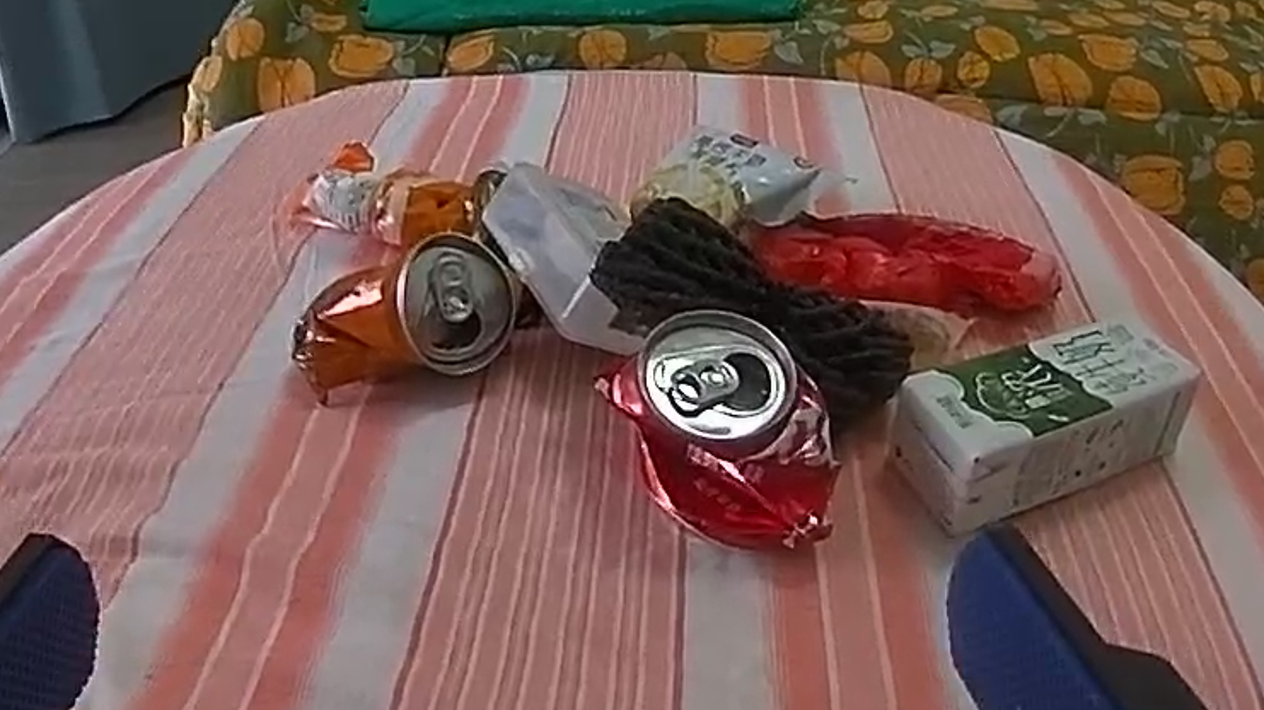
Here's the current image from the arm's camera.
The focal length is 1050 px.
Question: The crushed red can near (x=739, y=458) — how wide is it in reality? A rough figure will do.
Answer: 6 centimetres

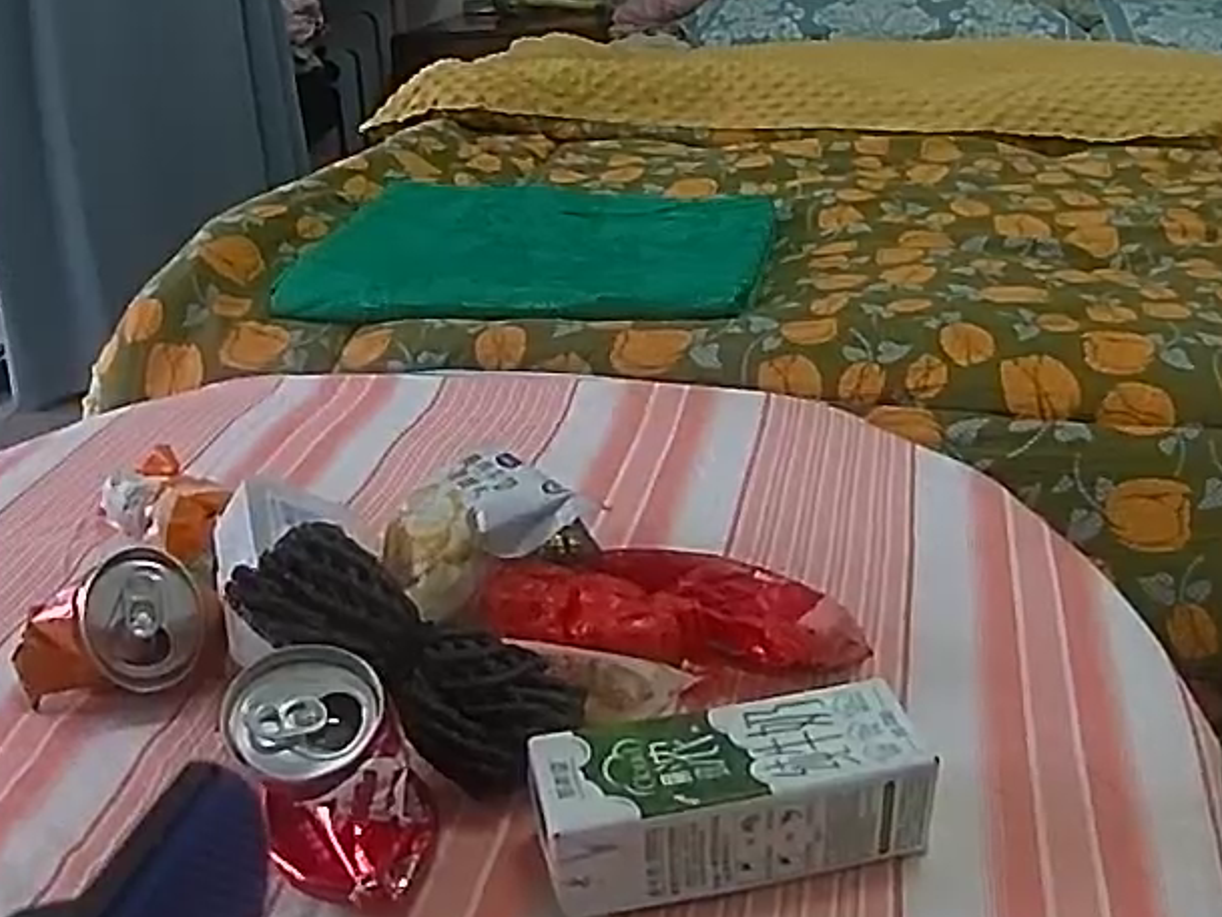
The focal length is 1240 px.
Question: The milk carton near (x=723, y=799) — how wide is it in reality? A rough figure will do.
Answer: 6 centimetres

